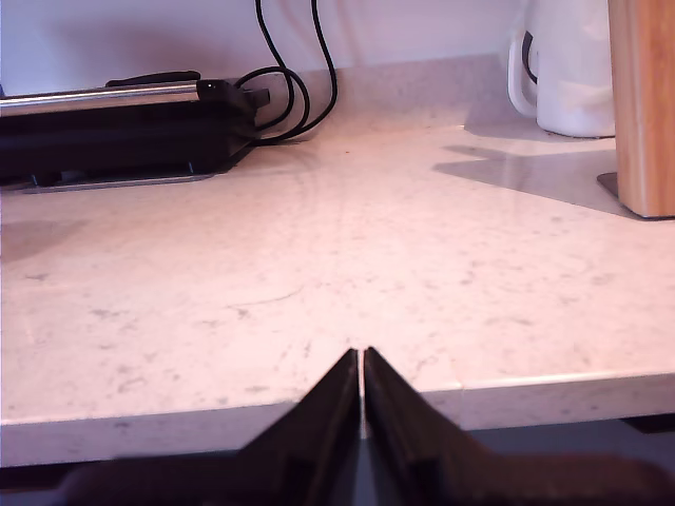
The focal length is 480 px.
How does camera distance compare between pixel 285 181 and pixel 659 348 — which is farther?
pixel 285 181

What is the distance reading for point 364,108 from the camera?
0.723 m

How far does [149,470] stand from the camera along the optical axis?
57mm

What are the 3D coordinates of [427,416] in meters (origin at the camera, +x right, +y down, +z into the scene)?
(0.015, 0.030, 0.091)

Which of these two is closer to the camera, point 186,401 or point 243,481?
point 243,481

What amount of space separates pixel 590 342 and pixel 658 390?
0.078 feet

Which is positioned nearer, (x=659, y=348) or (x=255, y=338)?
(x=659, y=348)

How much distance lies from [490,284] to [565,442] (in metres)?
0.075

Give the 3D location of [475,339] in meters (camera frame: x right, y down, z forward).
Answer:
(0.045, 0.028, 0.172)

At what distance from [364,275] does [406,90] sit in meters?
0.550

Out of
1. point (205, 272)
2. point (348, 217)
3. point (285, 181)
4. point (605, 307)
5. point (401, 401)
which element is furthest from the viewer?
point (285, 181)

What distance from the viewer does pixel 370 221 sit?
318 mm

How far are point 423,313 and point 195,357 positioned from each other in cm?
9.2

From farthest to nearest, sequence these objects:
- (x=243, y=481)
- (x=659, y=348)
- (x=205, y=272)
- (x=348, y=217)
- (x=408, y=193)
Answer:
(x=408, y=193), (x=348, y=217), (x=205, y=272), (x=659, y=348), (x=243, y=481)

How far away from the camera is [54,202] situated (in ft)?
1.710

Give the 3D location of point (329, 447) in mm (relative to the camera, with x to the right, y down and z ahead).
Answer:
(-4, 33, 85)

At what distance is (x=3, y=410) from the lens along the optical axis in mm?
172

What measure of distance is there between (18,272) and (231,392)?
0.237m

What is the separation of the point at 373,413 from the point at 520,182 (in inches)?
11.60

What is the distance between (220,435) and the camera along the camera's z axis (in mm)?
161

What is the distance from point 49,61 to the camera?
0.727m

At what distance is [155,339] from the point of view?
0.673ft

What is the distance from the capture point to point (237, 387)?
0.166 meters
